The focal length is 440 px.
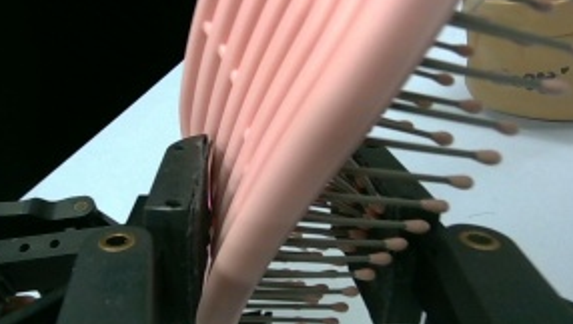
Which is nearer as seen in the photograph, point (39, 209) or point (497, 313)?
point (497, 313)

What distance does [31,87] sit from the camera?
104.2 cm

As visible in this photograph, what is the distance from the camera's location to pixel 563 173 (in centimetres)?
23.2

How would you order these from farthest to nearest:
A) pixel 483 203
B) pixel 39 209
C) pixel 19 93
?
pixel 19 93 > pixel 483 203 > pixel 39 209

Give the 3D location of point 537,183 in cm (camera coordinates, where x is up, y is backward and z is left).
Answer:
(-1.0, -23.4, -12.5)

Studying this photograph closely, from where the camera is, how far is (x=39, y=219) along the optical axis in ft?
0.467

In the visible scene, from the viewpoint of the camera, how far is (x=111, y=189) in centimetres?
41.2

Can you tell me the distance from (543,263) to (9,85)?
3.795 feet

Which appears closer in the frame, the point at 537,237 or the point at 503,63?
the point at 537,237

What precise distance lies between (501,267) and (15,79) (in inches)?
47.25

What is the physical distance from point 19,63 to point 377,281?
1.180 m

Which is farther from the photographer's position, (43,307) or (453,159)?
(453,159)

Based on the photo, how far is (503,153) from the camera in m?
0.254

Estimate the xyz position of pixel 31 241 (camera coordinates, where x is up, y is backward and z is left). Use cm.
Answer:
(-2.7, -13.8, 8.6)

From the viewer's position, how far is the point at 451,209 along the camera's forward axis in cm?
24.3

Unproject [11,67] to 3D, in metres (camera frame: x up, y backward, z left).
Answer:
(0.236, -0.997, 0.683)

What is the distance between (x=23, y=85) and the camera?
40.49 inches

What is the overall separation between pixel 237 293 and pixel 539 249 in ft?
0.616

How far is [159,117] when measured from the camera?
48.0cm

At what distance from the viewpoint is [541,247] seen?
0.211m

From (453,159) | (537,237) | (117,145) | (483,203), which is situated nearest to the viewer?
(537,237)

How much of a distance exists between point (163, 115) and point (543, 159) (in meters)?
0.364
